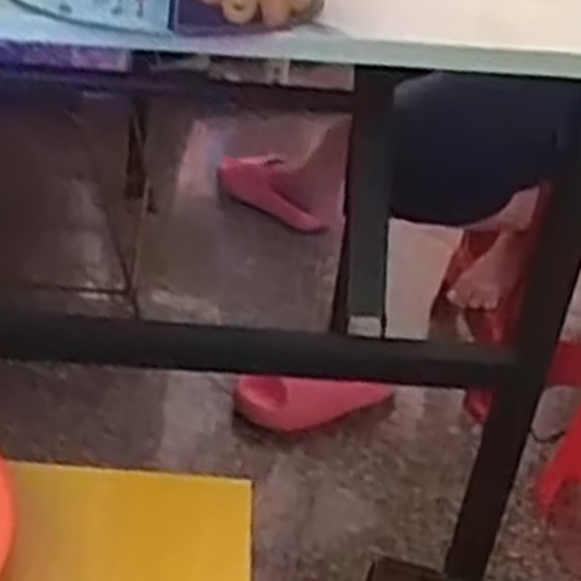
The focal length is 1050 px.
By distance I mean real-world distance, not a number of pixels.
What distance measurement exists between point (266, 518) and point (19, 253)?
0.93m

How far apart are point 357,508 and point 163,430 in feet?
0.90

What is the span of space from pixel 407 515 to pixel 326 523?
0.10 metres

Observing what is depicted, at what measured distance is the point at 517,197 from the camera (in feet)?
4.19

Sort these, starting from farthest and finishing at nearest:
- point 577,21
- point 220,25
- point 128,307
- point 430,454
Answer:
point 128,307 → point 430,454 → point 577,21 → point 220,25

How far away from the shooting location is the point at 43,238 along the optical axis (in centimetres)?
192.7

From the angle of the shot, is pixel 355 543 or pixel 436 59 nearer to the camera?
pixel 436 59

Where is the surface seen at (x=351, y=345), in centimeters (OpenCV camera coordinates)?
(4.1, 3.7, 71.0)

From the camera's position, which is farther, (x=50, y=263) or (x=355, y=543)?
(x=50, y=263)

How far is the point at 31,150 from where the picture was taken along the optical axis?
1752 mm

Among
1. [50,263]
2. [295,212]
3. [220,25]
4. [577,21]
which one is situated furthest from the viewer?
[50,263]

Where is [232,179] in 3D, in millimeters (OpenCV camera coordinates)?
(-101, -191, 1817)

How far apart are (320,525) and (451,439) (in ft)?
0.86

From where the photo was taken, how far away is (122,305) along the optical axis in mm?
1554

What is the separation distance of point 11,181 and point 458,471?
0.95m

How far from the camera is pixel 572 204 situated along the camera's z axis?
4.594 feet

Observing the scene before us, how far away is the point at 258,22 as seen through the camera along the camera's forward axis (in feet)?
1.82

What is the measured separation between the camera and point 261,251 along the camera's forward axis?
1.81 meters

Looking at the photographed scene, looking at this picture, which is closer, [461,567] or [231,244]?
[461,567]

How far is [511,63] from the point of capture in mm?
585

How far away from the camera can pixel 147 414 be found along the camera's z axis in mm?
1357

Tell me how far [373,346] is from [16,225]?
132.0 centimetres

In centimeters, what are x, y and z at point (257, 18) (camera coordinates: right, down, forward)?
(-1.8, -14.2, 55.3)
